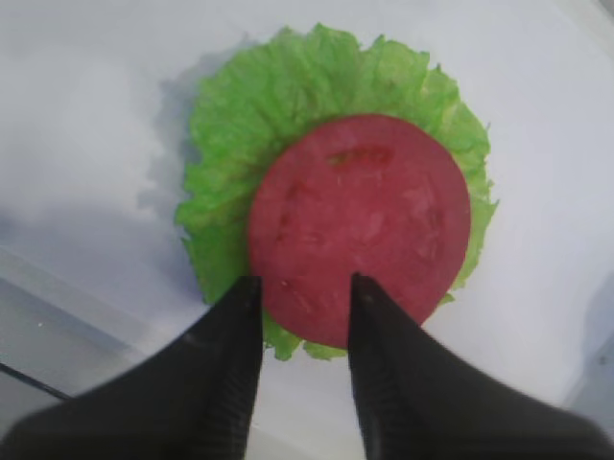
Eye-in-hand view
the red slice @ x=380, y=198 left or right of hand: right
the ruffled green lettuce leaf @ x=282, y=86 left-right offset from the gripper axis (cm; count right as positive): -0.8
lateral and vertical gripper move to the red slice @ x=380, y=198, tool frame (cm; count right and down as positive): 2.2, -2.1
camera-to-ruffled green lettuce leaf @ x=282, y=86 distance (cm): 15.8
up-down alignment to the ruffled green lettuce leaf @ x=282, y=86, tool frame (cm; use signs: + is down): -5.1
